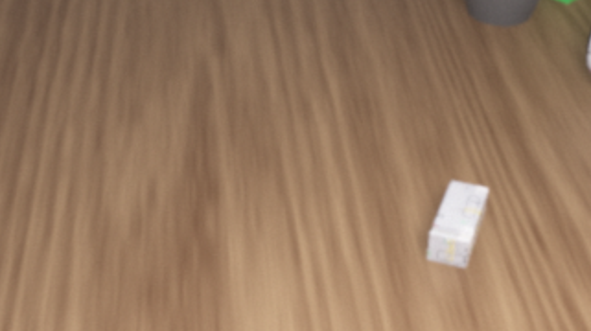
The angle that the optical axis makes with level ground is 35 deg.
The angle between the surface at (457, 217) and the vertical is 90 deg.
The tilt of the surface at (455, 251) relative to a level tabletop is 90 deg.
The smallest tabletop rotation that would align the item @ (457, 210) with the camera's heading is 19 deg.
